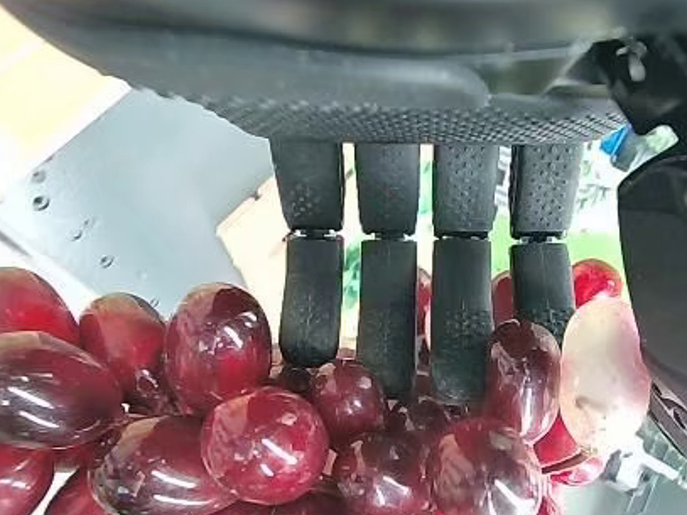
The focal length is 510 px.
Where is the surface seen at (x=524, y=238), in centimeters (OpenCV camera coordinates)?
(4.9, -0.5, 13.4)

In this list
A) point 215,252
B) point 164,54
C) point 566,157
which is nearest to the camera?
point 164,54

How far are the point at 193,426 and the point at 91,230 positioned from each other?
0.443 m

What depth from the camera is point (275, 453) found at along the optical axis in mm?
83

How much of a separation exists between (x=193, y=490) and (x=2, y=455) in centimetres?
3.7

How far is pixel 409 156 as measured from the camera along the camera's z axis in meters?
0.124

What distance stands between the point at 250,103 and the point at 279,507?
0.230ft

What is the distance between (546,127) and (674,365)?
4.0 cm

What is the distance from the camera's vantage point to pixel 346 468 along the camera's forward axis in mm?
90

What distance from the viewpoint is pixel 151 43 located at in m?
0.058

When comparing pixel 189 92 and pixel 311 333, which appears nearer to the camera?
pixel 189 92

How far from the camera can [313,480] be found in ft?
0.292

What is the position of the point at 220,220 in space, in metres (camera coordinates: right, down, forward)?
(-0.135, -0.040, 0.611)

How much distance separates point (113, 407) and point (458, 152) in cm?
9.1

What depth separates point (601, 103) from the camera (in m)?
0.064

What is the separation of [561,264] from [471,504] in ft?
0.244

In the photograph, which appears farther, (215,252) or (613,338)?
(215,252)

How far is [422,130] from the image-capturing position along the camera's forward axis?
78 millimetres

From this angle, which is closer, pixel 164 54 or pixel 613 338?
pixel 164 54

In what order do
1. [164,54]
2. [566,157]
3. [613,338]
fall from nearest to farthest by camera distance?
[164,54] < [613,338] < [566,157]

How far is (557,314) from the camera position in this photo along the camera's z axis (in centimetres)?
11.9

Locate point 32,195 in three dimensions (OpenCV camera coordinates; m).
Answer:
(-0.235, -0.046, 0.439)

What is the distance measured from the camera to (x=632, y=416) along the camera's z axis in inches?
3.03
